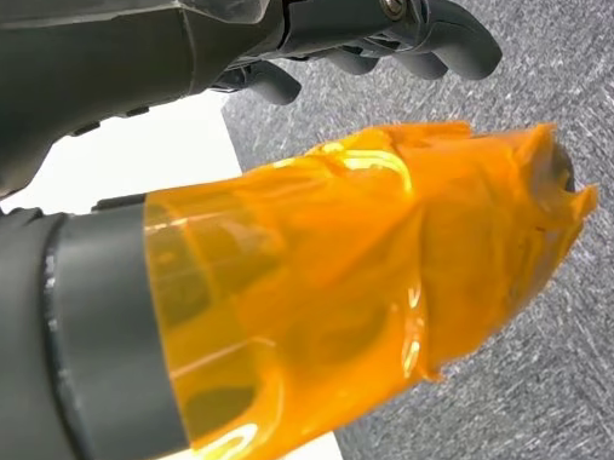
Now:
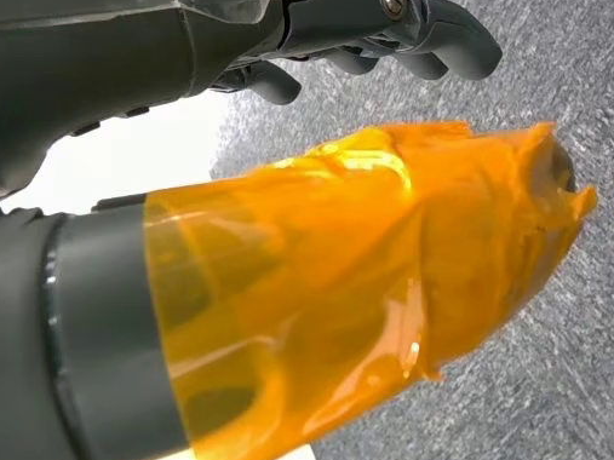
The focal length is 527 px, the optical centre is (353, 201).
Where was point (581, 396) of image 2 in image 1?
[591, 354]
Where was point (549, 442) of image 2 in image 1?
[554, 396]
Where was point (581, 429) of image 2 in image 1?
[588, 386]
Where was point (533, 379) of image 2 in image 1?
[543, 335]
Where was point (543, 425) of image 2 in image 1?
[549, 380]
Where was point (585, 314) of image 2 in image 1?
[602, 274]
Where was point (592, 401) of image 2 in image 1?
[602, 360]
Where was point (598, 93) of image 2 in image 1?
out of view
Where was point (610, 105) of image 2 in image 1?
out of view
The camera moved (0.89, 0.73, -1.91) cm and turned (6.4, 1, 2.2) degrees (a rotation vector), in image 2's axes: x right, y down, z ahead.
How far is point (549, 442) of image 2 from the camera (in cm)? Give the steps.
In image 1: (554, 396)
Lens distortion: small
Without the rotation = (554, 396) rotated by (-6.4, -1, -2.2) degrees = (562, 456)
Shift in y = 456 - 442 = 14 px
Pixels from centre = 456 - 201 = 255 px
Depth = (focal length × move down - pixels from centre × move ahead) / shift = (527 × 0.73 - 255 × (-1.91)) / 14 = (384.71 - (-487.05)) / 14 = 871.76 / 14 = 62.3 cm
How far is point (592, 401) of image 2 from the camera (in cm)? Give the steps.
In image 1: (602, 360)
Lens distortion: small
Without the rotation = (602, 360) rotated by (-6.4, -1, -2.2) degrees = (608, 415)
Shift in x = 608 - 592 = 16 px
Pixels from centre = 608 - 353 = 255 px
Depth = (focal length × move right - pixels from centre × move ahead) / shift = (527 × 0.89 - 255 × (-1.91)) / 16 = (469.03 - (-487.05)) / 16 = 956.08 / 16 = 59.8 cm
